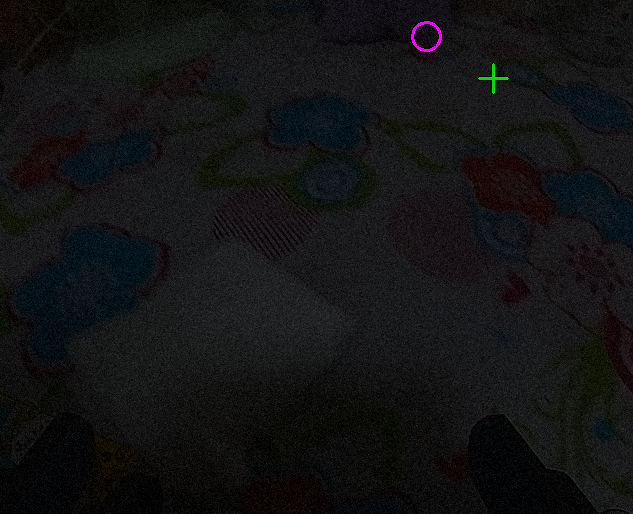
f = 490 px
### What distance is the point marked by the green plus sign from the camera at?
Estimated at 0.349 meters.

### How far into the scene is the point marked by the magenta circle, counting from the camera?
0.392 meters or so.

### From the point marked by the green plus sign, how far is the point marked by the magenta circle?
Estimated: 0.080 meters.

